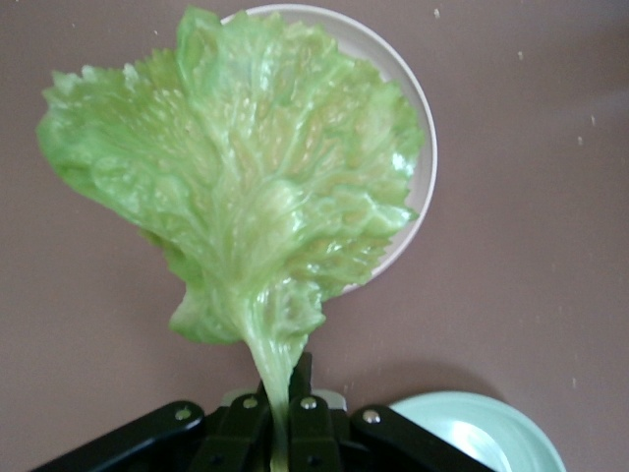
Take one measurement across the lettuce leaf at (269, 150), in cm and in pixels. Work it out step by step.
True size ≈ 8.5 cm
Edges: (165, 256), (359, 60)
Size in pixels = sqrt((359 - 165)^2 + (256 - 60)^2) = 276 px
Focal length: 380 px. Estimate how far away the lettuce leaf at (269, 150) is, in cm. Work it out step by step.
Distance = focal length * true size / size in pixels = 380 * 8.5 / 276 = 11.7 cm
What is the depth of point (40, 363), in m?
0.28
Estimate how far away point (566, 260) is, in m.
0.31
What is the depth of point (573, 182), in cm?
30.4
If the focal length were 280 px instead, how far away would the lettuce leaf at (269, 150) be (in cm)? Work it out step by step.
Distance = focal length * true size / size in pixels = 280 * 8.5 / 276 = 8.6 cm
